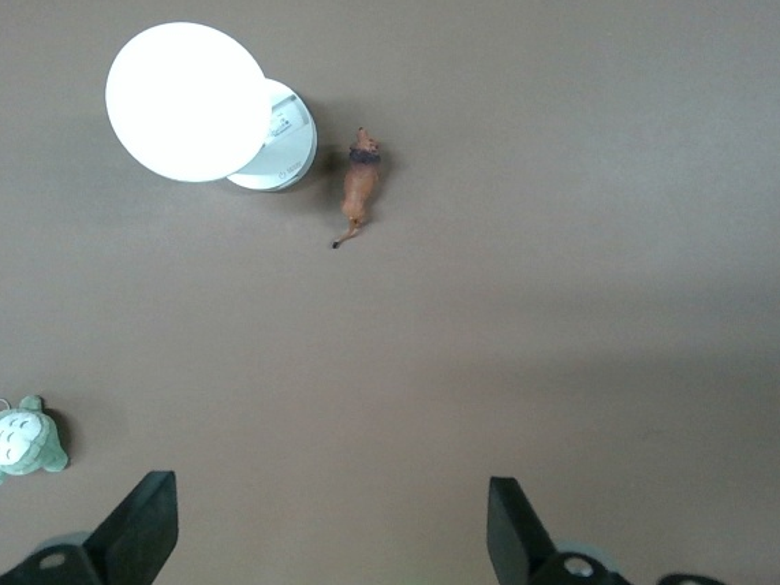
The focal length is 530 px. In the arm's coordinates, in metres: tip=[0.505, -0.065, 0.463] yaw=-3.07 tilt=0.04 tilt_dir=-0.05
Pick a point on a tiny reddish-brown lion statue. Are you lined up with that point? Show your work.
Tiny reddish-brown lion statue: at (359, 181)
Spot straight below the gripper: (373, 325)
Offset right in the picture ≈ -0.009 m
Offset up in the picture ≈ 0.160 m
Picture right, in the arm's axes = (cos(yaw), sin(yaw)) = (cos(-3.07), sin(-3.07)) = (-0.997, -0.072)
Picture up, in the arm's axes = (-sin(yaw), cos(yaw)) = (0.072, -0.997)
Move = offset right × picture right + offset up × picture up = -0.009 × (-0.997, -0.072) + 0.160 × (0.072, -0.997) = (0.020, -0.159) m
Goal = tip + move = (0.505, -0.065) + (0.020, -0.159) = (0.525, -0.224) m
Distance to move = √(0.020² + (-0.159)²) = 0.160 m
Lined up (within 0.02 m)? 0.160 ≥ 0.02, so no
